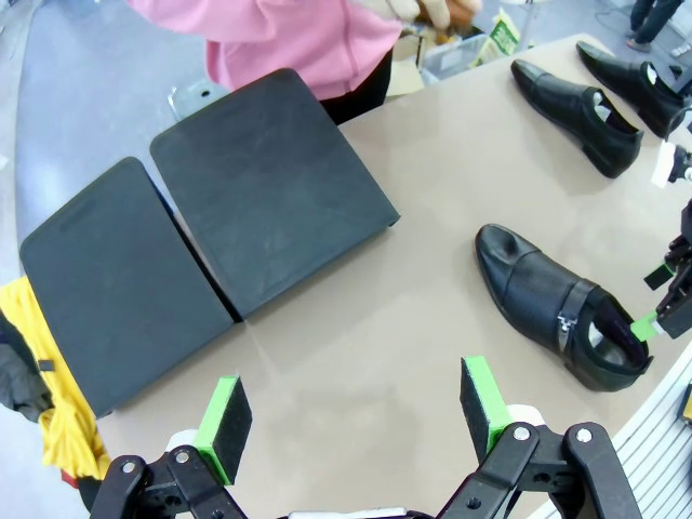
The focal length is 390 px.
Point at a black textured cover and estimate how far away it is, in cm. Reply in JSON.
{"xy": [275, 195], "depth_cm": 44.2}
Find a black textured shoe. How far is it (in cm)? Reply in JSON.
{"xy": [577, 107], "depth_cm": 50.3}
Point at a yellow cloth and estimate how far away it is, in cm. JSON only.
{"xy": [72, 443], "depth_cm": 72.7}
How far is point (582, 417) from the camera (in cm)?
41.2
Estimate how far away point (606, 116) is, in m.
0.508
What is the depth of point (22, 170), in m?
1.792
